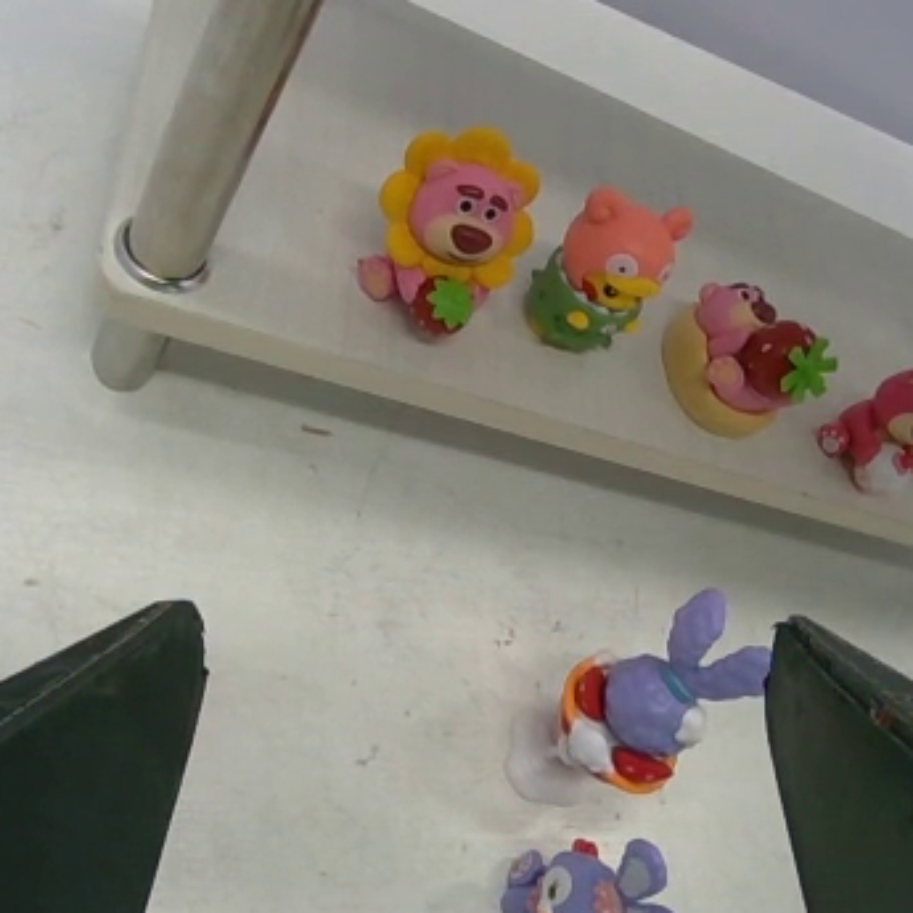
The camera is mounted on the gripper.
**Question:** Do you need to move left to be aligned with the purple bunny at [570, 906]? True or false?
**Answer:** false

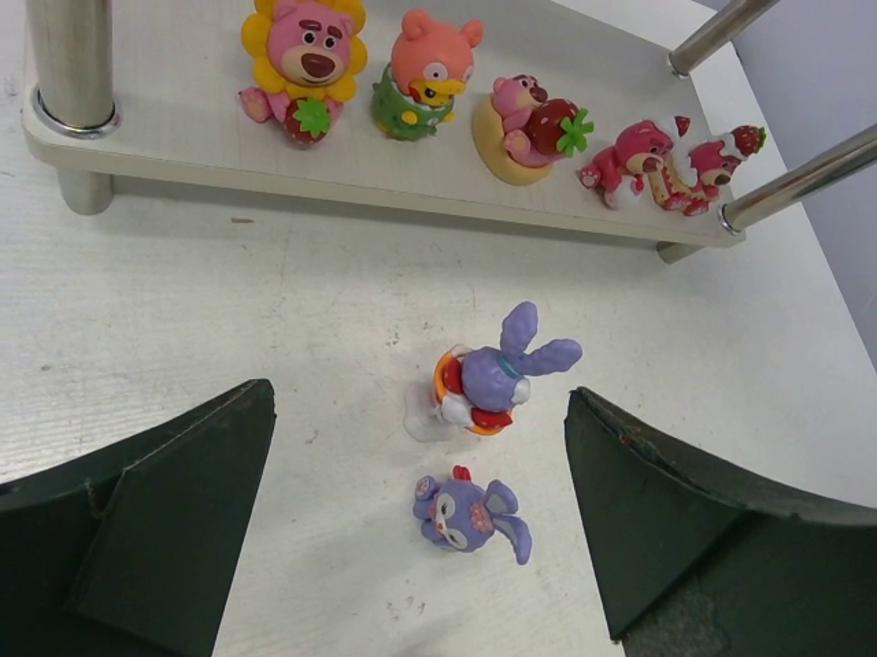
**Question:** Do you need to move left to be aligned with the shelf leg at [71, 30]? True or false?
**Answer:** true

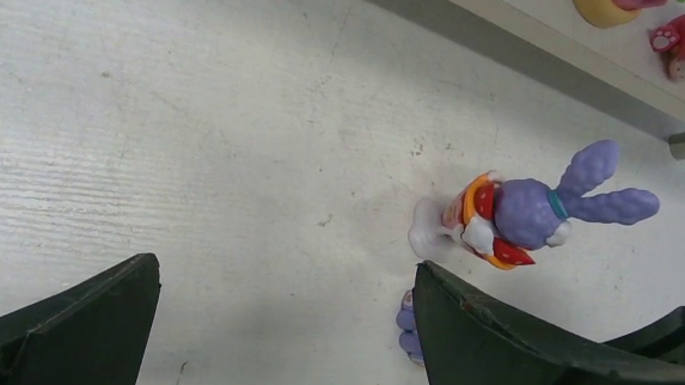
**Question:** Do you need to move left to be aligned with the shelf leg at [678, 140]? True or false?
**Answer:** false

